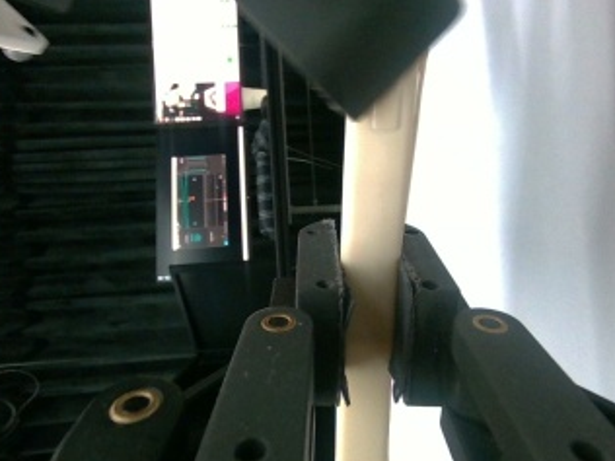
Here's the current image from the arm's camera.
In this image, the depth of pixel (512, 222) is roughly 19.9 cm.
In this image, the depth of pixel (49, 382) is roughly 196.7 cm.
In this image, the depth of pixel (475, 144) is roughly 22.8 cm.
